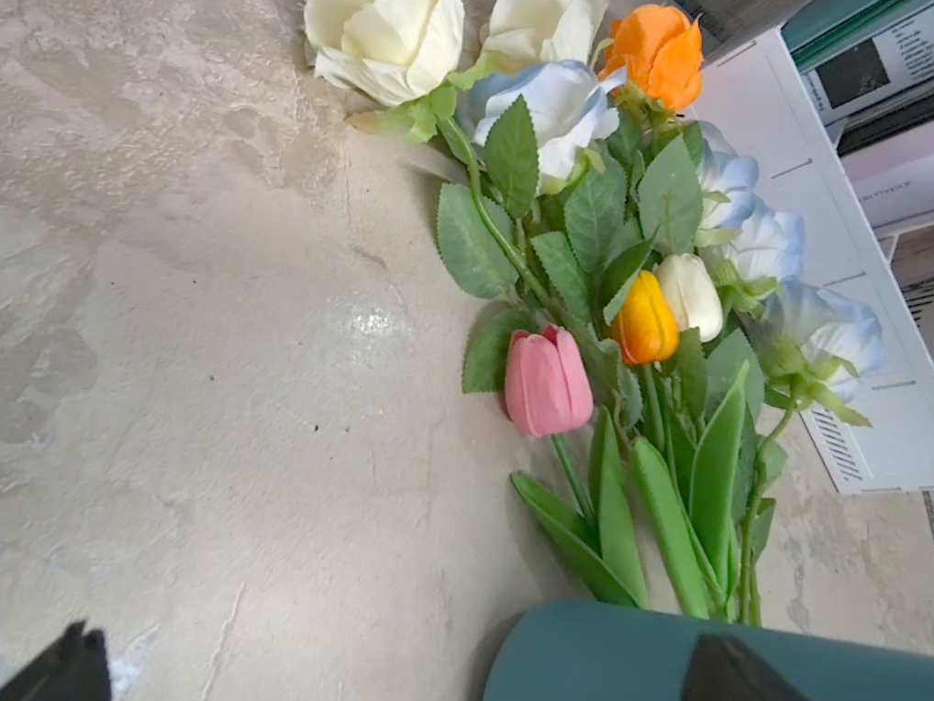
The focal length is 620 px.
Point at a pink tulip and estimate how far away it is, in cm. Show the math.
Position in the image: (546, 375)
Endpoints: (505, 389), (584, 372)
Span in the image = sqrt((584 - 505)**2 + (389 - 372)**2) = 81 px
True span ~ 3.4 cm
Distance = focal length * true span / span in the image = 620 * 3.4 / 81 = 26.0 cm
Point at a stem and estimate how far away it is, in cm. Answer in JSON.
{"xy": [564, 456], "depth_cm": 27.1}
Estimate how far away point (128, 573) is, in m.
0.17
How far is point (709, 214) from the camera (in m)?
0.36
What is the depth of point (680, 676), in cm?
18.4
